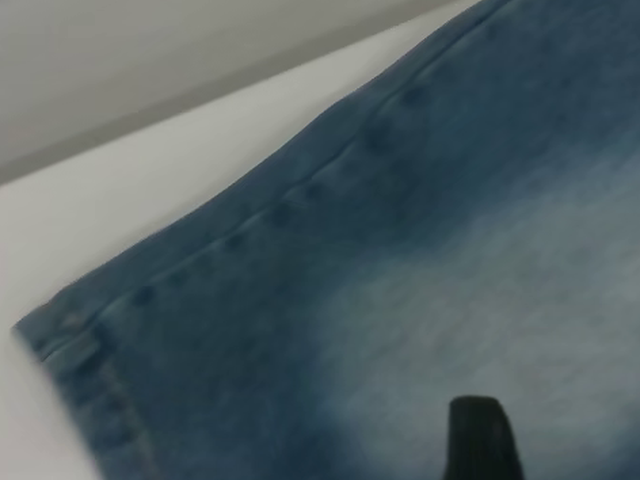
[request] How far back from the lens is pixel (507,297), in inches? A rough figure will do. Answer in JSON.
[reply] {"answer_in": 12}
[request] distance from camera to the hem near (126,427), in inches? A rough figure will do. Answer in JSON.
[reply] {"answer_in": 12}
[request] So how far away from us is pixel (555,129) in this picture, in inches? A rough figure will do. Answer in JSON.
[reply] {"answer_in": 13}
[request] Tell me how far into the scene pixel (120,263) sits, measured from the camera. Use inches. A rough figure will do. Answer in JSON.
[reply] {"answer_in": 13}
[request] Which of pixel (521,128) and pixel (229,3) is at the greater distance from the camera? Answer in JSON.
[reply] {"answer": "pixel (229,3)"}
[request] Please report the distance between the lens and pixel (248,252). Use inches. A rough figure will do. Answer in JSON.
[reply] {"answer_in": 12}
